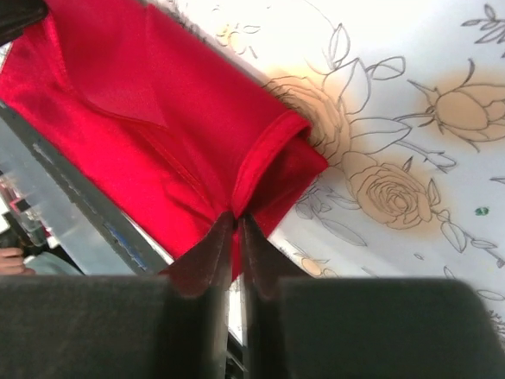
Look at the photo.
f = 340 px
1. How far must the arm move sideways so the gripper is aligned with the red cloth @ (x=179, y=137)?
Left 2.6 cm.
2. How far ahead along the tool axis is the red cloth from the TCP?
3.2 cm.
